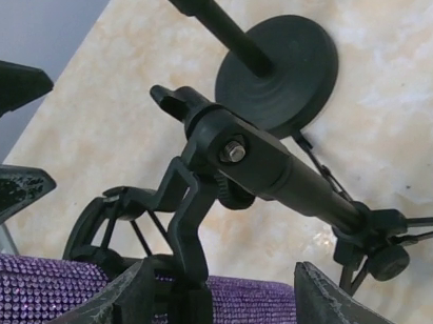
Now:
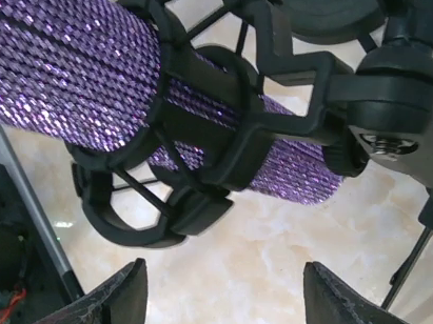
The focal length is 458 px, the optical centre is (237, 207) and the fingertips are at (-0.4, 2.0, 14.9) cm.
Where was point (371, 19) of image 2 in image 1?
[300, 118]
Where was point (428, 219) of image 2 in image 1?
[342, 258]
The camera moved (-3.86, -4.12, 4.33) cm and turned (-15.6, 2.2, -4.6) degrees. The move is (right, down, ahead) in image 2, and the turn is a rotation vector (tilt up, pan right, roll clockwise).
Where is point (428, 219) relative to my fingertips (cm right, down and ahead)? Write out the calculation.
Match in image 1: (342, 258)
Lens distortion: small
Without the rotation = (342, 258) rotated by (15.6, -2.2, 4.6) degrees = (325, 140)
Parallax in x = 325 - 428 = -103 px
Pixels from centre = 325 - 237 = 88 px
Depth = (focal length * move right - pixels from centre * move ahead) / parallax = (458 * (-3.86) - 88 * 4.33) / (-103) = (-1767.88 - 381.04) / (-103) = -2148.92 / (-103) = 20.9 cm
Right of the camera = (x - centre x) * depth / focal length = (428 - 237) * 20.9 / 458 = 8.7 cm
Down from the camera = (y - centre y) * depth / focal length = (219 - 207) * 20.9 / 458 = 0.5 cm
Offset = (right, down, depth) - fingertips = (8.7, 0.5, 20.9) - (-0.4, 2.0, 14.9) = (9.1, -1.5, 6.0) cm
Would closing now pinch that exact spot? no
